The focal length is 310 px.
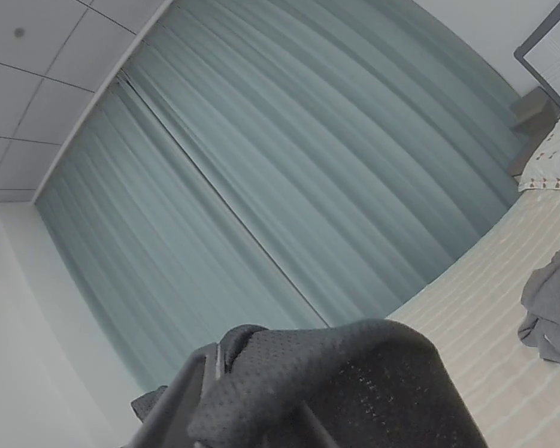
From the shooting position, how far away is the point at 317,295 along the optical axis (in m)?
1.861

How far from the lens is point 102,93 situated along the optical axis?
215.0 centimetres

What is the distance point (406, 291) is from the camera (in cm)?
172.2

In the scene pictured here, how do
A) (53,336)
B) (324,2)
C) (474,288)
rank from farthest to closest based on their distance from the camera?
(53,336) → (324,2) → (474,288)

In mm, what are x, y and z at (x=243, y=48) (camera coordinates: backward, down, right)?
(-1824, -1138, -209)

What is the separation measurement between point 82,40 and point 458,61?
2.424 meters

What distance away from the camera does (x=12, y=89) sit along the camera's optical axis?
1.494m

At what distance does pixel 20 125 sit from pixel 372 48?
255.5 cm

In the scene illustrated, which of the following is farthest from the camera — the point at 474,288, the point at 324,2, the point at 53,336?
the point at 53,336

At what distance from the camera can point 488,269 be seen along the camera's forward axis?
1.039 meters

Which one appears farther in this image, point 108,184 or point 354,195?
point 108,184

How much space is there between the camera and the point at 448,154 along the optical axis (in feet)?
5.234

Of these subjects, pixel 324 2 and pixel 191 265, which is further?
pixel 191 265

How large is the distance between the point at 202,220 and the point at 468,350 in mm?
1651

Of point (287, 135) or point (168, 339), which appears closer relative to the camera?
point (287, 135)

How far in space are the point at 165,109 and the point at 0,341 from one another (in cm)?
231.4

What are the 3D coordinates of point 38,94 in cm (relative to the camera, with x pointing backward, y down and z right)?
(-170.0, -92.8, -173.9)

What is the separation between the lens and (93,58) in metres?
1.839

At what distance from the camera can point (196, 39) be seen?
1.903 m

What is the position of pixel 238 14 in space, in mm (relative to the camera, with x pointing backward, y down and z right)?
(-1806, -1409, -240)

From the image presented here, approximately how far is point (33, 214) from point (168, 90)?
6.211 feet

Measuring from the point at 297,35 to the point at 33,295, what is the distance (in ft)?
9.115

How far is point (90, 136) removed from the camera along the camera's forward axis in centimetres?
223.4
